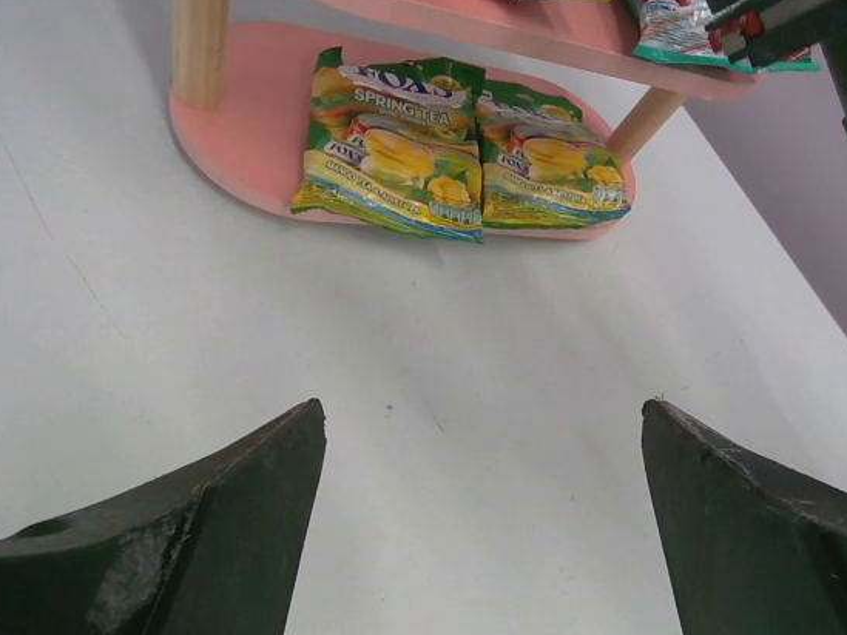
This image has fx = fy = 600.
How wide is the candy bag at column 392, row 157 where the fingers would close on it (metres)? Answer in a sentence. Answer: It's about 0.120m across.
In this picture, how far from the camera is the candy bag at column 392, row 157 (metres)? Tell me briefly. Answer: Estimated at 0.412m.
